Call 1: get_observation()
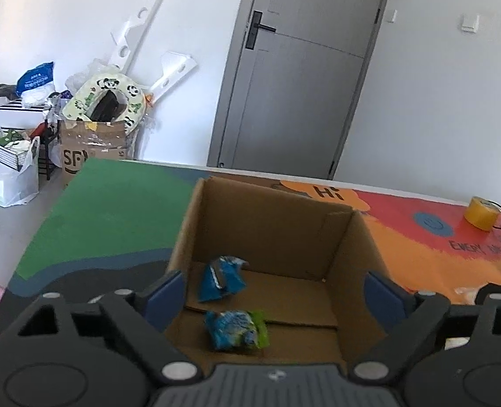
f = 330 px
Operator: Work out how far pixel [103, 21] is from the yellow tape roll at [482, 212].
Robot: My estimate is 1.960m.
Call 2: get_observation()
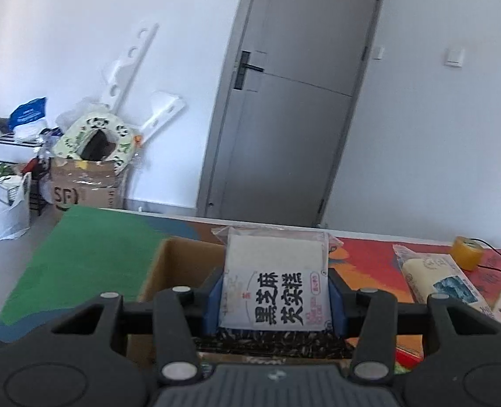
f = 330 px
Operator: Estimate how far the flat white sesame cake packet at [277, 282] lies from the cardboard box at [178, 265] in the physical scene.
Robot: Best guess: 0.199m.
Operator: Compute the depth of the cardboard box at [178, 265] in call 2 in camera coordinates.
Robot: Depth: 0.317m.
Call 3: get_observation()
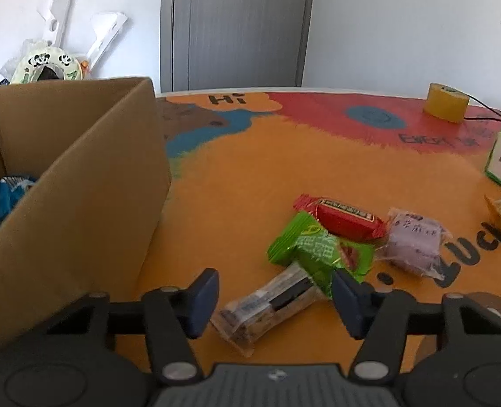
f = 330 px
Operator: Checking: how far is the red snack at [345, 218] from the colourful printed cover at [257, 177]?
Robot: It's about 0.098m.
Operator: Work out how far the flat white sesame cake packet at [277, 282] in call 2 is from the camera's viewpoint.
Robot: 0.138m or so.
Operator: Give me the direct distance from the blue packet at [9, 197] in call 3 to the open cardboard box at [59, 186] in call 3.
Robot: My estimate is 0.131m.
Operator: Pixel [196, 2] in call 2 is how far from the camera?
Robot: I'd estimate 1.598m.
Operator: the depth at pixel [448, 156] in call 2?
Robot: About 1.170m.
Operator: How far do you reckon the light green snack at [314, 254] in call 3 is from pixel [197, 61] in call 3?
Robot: Estimated: 1.824m.
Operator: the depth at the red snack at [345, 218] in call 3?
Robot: That's 0.223m.
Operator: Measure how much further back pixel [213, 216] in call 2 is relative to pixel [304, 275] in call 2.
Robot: That's about 2.013m.
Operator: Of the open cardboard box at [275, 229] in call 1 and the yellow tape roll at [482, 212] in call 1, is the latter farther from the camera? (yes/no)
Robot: yes
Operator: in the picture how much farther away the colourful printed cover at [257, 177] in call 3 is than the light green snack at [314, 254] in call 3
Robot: Around 0.110m deeper.
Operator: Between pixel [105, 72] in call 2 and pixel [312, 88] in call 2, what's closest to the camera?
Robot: Pixel [105, 72] in call 2 is closer to the camera.
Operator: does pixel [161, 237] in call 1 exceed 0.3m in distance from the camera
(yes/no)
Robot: yes
